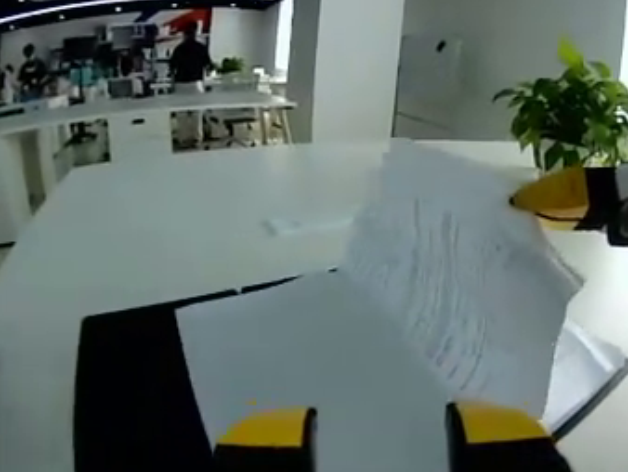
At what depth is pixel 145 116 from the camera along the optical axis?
2.133m

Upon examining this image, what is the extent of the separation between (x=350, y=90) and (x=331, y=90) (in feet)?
0.523

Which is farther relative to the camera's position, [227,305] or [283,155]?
[283,155]

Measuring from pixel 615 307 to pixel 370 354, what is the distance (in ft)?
1.090

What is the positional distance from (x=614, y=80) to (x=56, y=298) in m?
1.183

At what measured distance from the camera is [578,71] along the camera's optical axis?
728 mm

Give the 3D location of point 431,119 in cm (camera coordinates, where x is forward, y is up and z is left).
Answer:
(355.9, 113.5, -112.3)

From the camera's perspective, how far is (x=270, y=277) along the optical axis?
46.4 centimetres

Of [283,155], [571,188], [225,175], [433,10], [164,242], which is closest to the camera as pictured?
[571,188]

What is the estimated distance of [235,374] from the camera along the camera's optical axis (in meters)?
0.317

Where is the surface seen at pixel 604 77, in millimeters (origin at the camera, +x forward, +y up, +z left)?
(718, 404, -710)

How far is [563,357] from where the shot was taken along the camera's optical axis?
0.967 feet

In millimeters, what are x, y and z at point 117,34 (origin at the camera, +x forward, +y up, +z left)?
(4036, 2462, 2594)

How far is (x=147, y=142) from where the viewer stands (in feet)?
7.164

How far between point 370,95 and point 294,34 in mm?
847

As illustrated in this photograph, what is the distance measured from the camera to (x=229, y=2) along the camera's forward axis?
6.276 metres

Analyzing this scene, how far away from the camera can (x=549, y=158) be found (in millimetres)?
773

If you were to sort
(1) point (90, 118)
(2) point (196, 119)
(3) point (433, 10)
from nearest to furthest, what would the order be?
(1) point (90, 118) < (3) point (433, 10) < (2) point (196, 119)

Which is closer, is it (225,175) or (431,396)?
(431,396)

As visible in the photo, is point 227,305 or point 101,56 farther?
point 101,56

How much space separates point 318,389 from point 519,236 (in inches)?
7.55

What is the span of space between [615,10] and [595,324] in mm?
2603

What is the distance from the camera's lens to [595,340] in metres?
0.308
